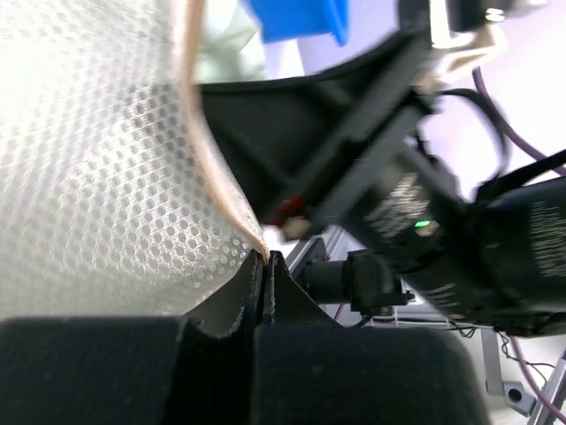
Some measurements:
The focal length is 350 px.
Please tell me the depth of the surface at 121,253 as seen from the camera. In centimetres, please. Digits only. 15.7
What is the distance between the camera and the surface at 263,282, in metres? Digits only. 0.105
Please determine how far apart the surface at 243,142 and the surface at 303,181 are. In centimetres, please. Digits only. 3.0
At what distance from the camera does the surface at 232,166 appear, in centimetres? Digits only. 14.9
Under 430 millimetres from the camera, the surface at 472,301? Yes
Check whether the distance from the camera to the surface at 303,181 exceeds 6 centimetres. Yes
